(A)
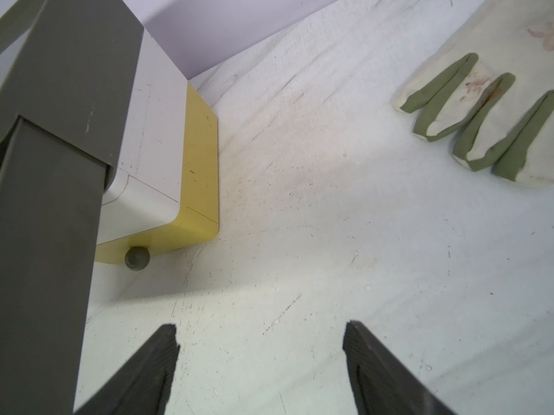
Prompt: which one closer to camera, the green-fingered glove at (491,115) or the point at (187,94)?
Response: The green-fingered glove at (491,115)

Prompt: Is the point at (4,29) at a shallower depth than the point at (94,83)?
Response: No

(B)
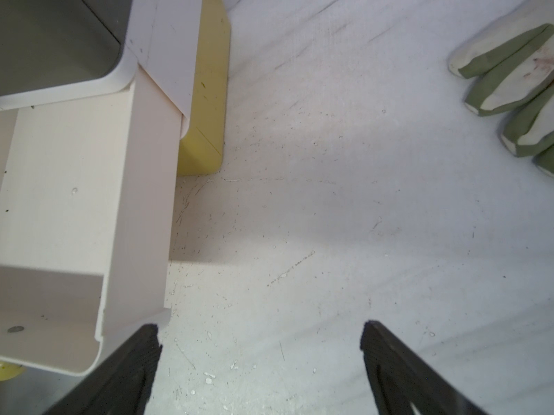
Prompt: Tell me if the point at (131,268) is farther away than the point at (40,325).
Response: No

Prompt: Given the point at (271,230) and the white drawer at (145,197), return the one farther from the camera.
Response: The point at (271,230)

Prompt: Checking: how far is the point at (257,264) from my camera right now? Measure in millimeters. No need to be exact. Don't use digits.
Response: Two hundred thirty-two millimetres

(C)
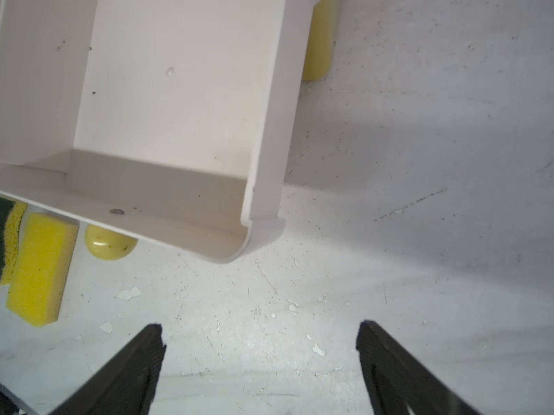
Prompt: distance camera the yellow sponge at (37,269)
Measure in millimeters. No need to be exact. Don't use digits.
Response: Two hundred sixty millimetres

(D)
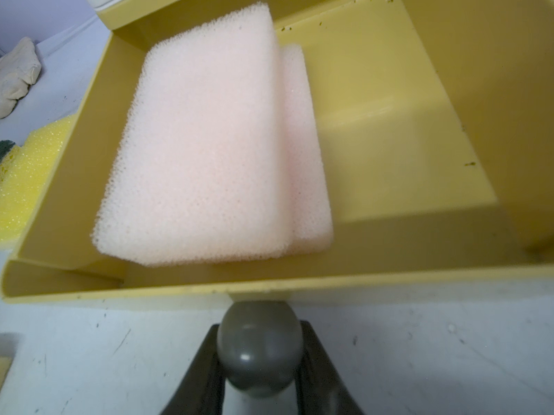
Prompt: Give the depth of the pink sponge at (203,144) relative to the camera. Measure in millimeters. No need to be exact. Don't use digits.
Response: Eighty-seven millimetres

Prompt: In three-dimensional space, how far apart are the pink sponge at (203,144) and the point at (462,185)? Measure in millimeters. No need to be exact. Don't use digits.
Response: One hundred twelve millimetres

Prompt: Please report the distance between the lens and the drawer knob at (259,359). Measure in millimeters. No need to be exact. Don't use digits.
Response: Sixty-nine millimetres

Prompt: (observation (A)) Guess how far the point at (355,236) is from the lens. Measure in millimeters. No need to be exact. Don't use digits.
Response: Two hundred forty millimetres

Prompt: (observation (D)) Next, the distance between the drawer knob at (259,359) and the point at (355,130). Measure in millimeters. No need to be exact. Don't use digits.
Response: One hundred fifteen millimetres

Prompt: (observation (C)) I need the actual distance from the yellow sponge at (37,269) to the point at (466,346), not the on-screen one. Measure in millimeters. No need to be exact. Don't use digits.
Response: Four hundred thirty millimetres

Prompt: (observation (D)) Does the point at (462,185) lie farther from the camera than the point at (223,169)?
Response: Yes

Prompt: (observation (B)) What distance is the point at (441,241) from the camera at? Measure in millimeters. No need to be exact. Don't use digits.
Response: Two hundred fourteen millimetres

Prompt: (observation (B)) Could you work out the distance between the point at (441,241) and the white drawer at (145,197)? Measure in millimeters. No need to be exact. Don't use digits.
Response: Two hundred thirty-eight millimetres

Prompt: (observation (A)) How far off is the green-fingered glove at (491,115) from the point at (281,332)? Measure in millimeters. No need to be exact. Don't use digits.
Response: Two hundred sixty-six millimetres

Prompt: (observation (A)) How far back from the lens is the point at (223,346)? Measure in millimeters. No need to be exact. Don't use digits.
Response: Two hundred forty-eight millimetres

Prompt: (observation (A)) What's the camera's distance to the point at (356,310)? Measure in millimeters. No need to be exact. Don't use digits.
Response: Two hundred nineteen millimetres

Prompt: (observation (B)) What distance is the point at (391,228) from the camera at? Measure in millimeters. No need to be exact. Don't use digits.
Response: Two hundred twenty-one millimetres

